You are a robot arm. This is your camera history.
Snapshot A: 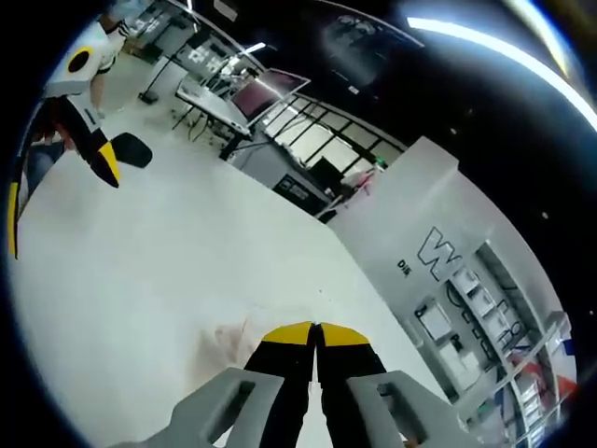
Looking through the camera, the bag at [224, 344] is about 0.6 ft away.
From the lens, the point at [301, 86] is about 1.5 ft away.
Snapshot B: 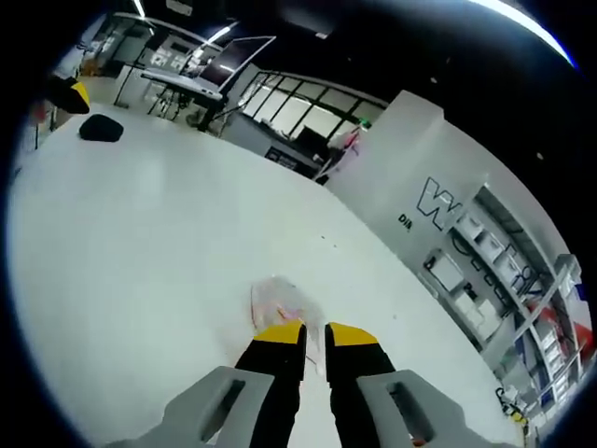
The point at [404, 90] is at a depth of 7.2 ft.
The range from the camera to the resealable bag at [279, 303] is 0.7 ft.
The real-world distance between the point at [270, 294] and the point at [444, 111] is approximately 10.6 ft.
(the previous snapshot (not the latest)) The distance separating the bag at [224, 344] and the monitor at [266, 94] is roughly 2.2 ft.
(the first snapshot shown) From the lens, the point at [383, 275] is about 8.5 ft away.
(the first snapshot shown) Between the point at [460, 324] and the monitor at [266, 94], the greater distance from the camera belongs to the point at [460, 324].
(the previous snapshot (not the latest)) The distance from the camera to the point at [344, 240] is 9.4 ft.
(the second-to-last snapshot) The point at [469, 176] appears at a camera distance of 7.1 ft.
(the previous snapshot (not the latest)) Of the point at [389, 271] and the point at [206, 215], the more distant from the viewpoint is the point at [389, 271].
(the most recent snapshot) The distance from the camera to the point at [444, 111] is 6.5 ft.
